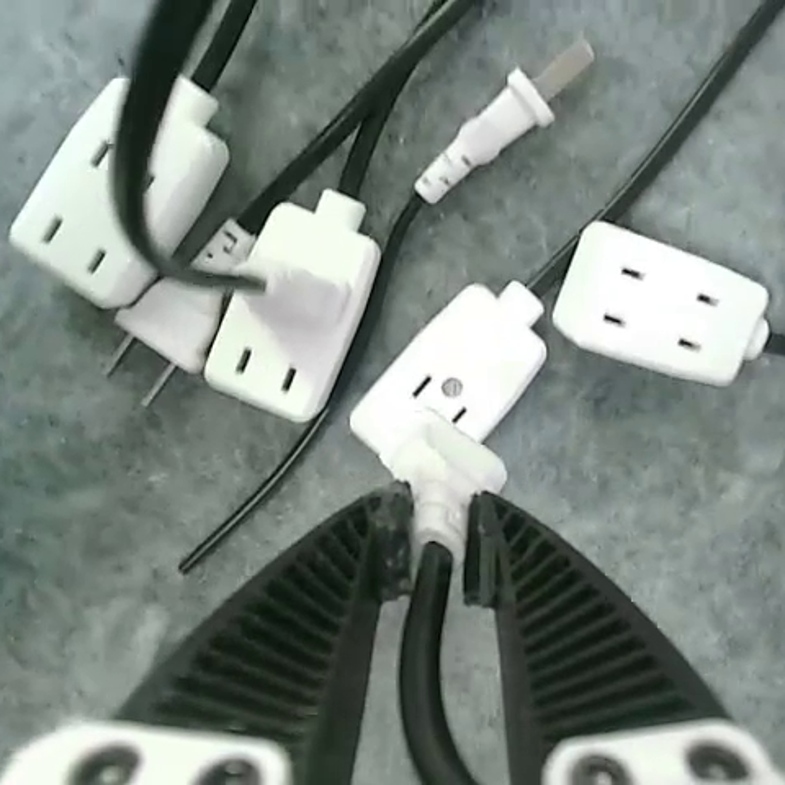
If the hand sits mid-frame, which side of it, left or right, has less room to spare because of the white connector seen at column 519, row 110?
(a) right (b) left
(a)
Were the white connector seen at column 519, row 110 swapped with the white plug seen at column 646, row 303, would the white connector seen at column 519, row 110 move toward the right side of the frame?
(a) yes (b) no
(a)
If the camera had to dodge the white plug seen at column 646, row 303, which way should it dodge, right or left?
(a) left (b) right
(a)
